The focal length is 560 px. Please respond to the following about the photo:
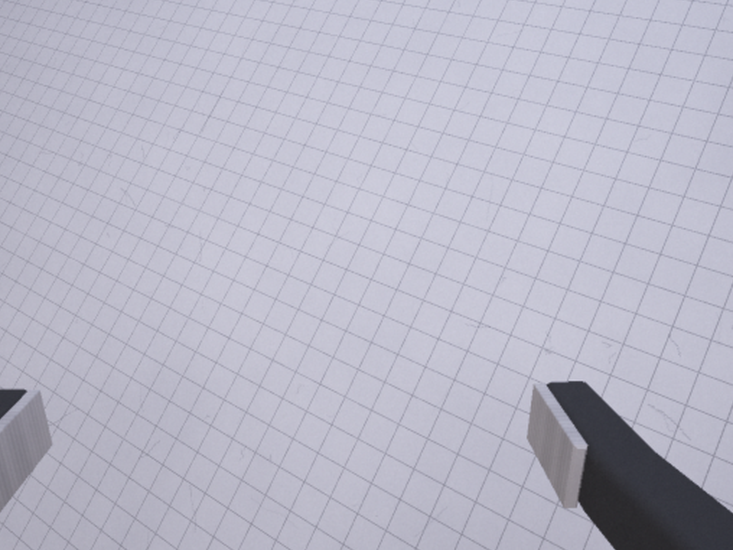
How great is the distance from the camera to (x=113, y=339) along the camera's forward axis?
18.9 cm

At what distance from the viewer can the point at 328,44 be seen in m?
0.206

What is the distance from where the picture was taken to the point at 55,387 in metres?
0.189

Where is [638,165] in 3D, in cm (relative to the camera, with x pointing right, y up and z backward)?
(7.6, 3.0, -16.2)

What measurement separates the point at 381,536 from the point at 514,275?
80 mm

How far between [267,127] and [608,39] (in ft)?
0.370

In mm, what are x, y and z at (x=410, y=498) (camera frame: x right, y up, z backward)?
(12, -59, -148)

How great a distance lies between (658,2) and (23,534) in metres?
0.259

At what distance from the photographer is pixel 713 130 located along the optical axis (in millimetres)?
160

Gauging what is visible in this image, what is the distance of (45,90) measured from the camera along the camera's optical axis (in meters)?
0.241

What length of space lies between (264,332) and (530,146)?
99mm

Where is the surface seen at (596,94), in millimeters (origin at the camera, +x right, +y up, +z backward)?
(68, 53, -172)

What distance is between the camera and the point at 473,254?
16.6cm

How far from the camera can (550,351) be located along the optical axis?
0.497 feet

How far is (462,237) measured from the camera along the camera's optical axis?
0.168 m

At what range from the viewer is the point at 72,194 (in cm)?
21.6
